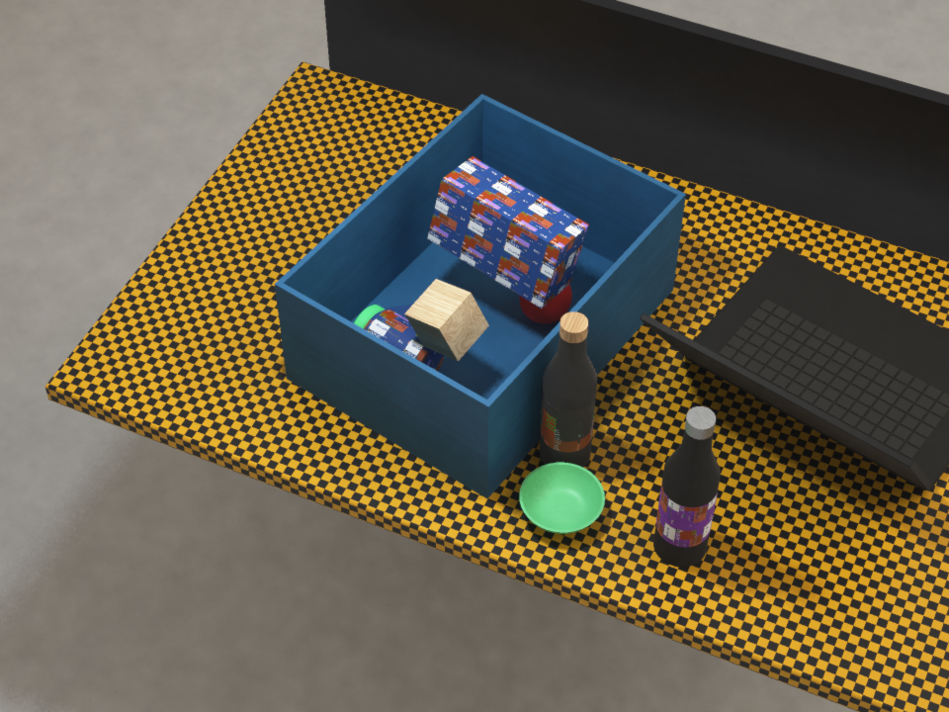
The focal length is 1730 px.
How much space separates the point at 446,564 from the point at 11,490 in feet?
2.489

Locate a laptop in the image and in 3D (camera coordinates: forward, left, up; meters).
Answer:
[833, 363], at (2.098, -0.435, -0.009)

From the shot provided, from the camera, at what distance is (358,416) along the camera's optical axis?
6.718 feet

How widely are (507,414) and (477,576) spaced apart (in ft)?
3.244

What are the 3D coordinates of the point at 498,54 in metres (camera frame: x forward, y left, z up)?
(2.434, -0.034, 0.422)

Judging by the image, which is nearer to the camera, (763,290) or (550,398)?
(550,398)

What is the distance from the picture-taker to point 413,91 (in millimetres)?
2559

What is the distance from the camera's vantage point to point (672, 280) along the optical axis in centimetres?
217.2

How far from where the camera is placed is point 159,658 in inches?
108.44

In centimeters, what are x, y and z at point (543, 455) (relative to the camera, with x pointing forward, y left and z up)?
(200.8, -8.0, -11.5)

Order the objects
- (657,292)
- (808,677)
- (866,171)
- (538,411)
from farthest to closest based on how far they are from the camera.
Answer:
(866,171) → (657,292) → (538,411) → (808,677)

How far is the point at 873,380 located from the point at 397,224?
606mm

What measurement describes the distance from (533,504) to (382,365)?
9.24 inches

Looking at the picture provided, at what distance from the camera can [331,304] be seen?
2.089m

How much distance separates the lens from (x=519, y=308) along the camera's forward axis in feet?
7.113

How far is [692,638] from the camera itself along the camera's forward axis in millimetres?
1878

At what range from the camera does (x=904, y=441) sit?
2.024 metres

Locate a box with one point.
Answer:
[507,231]

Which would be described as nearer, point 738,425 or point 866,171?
point 738,425
